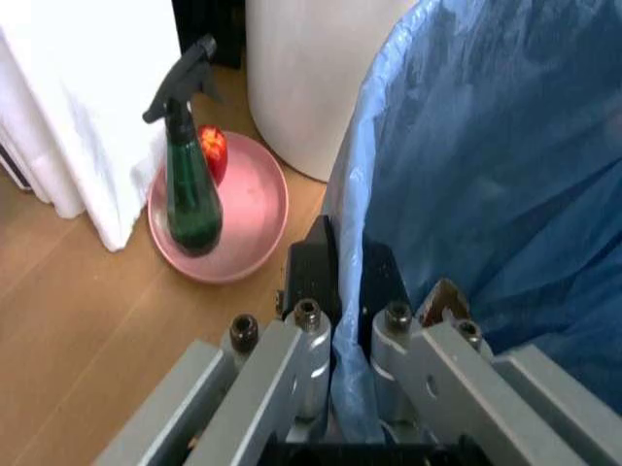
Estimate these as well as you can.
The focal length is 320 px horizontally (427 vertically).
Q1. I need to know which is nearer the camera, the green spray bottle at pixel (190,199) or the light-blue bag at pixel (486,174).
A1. the light-blue bag

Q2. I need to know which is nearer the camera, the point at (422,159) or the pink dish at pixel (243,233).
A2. the point at (422,159)

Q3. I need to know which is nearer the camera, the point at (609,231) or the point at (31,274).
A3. the point at (609,231)

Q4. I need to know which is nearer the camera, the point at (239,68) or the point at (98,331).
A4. the point at (98,331)

